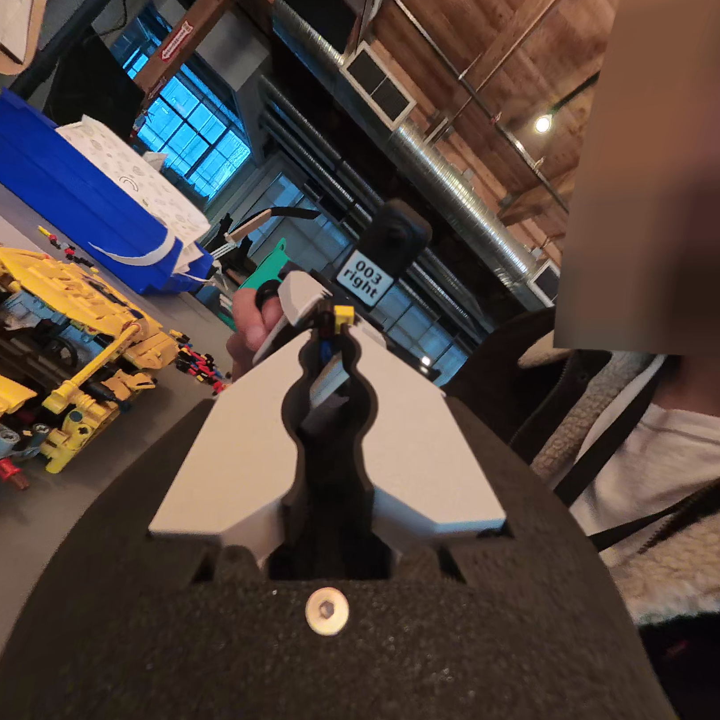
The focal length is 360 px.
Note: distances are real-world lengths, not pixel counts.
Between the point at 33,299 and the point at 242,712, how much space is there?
260 mm

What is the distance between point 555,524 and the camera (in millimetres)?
67

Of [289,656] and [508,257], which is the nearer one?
[289,656]

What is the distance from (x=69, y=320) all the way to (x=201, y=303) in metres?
0.62

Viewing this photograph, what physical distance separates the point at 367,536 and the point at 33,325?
1.006ft

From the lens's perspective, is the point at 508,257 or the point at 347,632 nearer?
the point at 347,632

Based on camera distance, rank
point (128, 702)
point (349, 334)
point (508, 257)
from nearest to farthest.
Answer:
point (128, 702)
point (349, 334)
point (508, 257)

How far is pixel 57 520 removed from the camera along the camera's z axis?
0.509 feet

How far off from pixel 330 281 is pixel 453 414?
0.21 metres

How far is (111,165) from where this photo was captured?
55.0 cm

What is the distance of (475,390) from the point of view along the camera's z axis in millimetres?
380

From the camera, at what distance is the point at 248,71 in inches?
191.99

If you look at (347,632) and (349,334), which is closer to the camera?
(347,632)

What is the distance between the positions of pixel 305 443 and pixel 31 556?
0.672 ft

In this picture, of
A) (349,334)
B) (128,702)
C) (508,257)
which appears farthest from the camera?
(508,257)

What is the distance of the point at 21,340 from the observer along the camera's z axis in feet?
0.55

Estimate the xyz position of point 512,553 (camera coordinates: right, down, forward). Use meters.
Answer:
(0.026, 0.033, 0.062)

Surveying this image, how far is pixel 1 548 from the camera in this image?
13.0cm

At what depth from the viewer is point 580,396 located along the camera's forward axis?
296 millimetres

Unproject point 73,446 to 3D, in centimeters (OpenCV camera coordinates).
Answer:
(-14.7, 4.4, 17.2)

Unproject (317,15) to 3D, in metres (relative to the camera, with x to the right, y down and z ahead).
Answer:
(-0.090, -0.708, 0.737)

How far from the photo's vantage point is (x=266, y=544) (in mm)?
68

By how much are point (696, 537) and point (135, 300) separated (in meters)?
0.58
